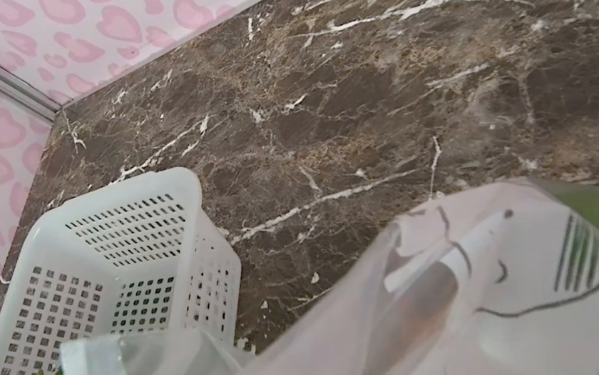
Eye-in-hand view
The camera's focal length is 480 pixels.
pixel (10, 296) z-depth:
464 millimeters.
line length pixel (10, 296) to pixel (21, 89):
515 millimeters.
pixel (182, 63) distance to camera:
653 millimeters.
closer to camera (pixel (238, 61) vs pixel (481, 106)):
Pixel (481, 106).
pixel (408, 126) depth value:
404 millimeters.
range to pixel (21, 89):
834 millimeters.
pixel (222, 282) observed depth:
400 millimeters.
